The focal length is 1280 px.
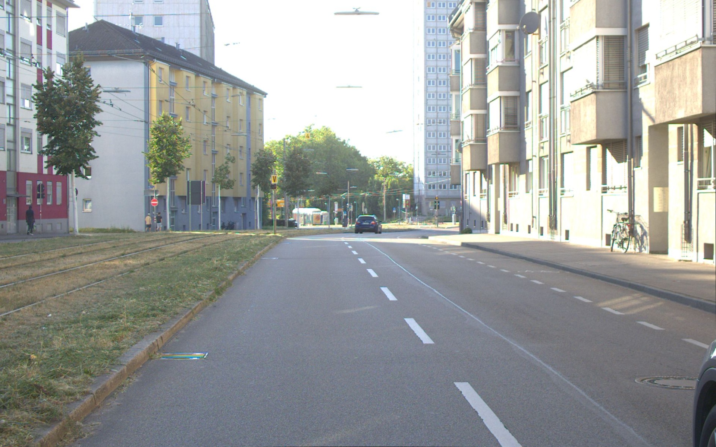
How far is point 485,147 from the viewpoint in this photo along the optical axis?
62958 mm

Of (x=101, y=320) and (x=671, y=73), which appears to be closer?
(x=101, y=320)

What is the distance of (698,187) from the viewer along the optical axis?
27960mm

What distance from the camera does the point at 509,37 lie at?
5285 centimetres

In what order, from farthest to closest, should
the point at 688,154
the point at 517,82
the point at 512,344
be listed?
the point at 517,82, the point at 688,154, the point at 512,344

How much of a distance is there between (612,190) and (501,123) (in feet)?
62.0

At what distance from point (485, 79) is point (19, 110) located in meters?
29.7

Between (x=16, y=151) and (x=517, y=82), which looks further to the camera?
(x=16, y=151)

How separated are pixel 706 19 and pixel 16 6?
58.7 metres

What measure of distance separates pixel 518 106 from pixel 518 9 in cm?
398

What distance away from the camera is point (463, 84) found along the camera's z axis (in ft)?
256

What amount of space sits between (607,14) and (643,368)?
2340cm

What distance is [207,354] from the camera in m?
12.9

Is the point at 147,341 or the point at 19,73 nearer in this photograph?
the point at 147,341

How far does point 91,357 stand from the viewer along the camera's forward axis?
11148mm

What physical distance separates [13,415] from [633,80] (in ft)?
90.2

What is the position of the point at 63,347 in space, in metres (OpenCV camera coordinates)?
(-2.79, 1.23, 12.22)

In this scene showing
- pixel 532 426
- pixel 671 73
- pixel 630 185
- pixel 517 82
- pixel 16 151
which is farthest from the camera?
pixel 16 151

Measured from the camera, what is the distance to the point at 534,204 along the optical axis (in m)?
51.7

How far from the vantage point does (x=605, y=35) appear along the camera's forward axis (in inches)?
1325

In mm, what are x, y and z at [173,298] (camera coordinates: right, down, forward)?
(-2510, 1095, 17587)

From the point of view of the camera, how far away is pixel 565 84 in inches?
1746

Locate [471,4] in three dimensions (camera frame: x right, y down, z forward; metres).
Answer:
(6.75, -12.46, 74.53)
